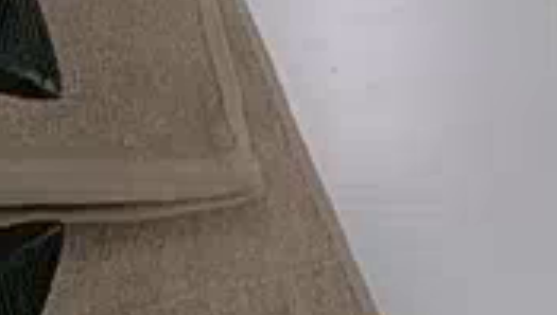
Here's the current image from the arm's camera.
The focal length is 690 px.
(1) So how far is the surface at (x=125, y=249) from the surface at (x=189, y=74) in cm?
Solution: 8.3 centimeters.
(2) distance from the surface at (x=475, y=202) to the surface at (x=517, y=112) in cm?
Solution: 7.3 centimeters.
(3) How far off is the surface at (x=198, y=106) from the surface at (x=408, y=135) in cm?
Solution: 11.2 centimeters.
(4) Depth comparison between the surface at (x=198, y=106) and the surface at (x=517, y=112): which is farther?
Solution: The surface at (x=517, y=112).
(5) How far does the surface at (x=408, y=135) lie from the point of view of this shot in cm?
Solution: 34.5 centimeters.
